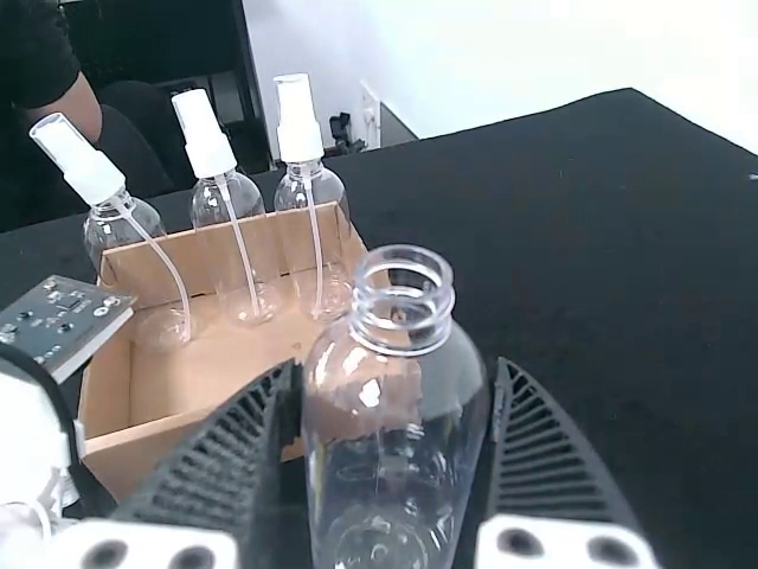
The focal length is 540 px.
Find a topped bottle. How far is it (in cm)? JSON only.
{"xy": [238, 248], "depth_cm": 30.7}
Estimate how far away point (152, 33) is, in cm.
121.3
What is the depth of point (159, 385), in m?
0.302
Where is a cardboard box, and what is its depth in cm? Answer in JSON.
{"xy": [143, 396], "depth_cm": 29.9}
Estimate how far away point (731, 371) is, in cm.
27.8
